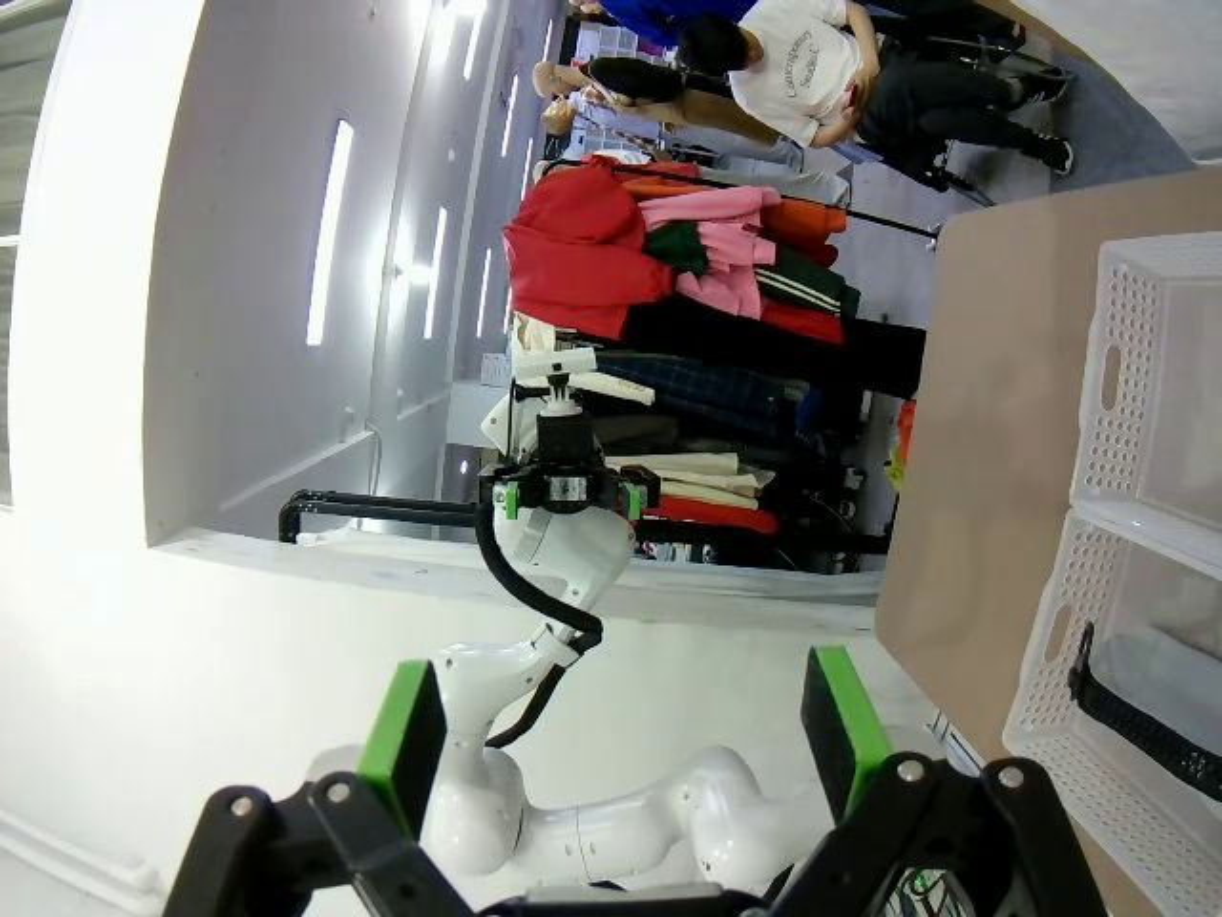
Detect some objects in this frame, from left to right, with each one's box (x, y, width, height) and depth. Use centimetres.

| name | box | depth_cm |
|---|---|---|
| red hoodie | [504, 166, 170, 174] | 175.0 |
| pink sweatshirt | [640, 185, 141, 134] | 173.6 |
| white plastic basket | [1002, 512, 220, 405] | 48.0 |
| white plastic basket | [1071, 233, 151, 344] | 44.6 |

